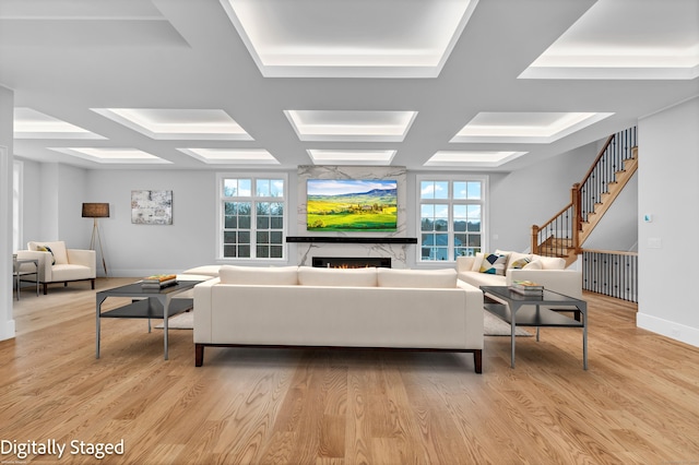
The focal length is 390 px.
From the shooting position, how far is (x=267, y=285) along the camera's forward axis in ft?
10.9

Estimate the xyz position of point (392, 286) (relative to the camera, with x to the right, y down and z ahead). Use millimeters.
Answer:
(370, 464, 3316)

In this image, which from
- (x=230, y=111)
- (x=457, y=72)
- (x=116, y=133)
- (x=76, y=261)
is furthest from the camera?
(x=76, y=261)

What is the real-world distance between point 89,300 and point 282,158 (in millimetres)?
4028

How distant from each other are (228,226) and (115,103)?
4846 mm

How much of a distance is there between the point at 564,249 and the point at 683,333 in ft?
13.7

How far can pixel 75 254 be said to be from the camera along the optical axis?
24.7 feet

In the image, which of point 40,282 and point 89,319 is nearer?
point 89,319

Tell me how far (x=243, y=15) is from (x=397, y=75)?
4.58 feet

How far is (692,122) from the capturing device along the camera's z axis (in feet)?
13.2

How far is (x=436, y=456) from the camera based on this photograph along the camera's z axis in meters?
1.94

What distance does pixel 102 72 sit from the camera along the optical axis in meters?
3.56

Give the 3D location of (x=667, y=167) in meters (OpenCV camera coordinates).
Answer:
(3.56, -0.73, 4.32)

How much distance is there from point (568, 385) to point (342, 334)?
174cm

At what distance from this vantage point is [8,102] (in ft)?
13.2

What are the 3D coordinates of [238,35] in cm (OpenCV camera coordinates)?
(-81, -144, 283)

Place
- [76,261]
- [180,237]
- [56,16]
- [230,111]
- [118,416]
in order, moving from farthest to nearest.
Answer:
1. [180,237]
2. [76,261]
3. [230,111]
4. [56,16]
5. [118,416]

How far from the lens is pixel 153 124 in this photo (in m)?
6.04

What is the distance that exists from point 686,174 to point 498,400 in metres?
3.46

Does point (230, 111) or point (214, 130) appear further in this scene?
point (214, 130)

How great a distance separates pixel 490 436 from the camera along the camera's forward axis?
2150mm

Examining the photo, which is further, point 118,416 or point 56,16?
point 56,16

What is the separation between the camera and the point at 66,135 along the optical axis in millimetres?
6098
